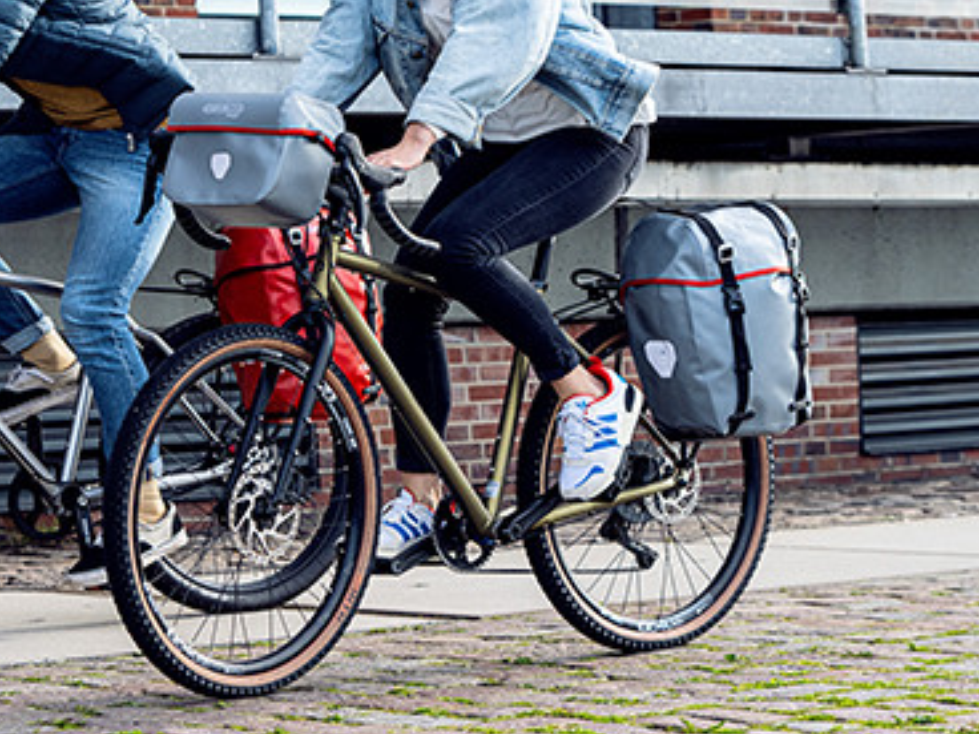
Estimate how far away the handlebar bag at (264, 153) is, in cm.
471.1
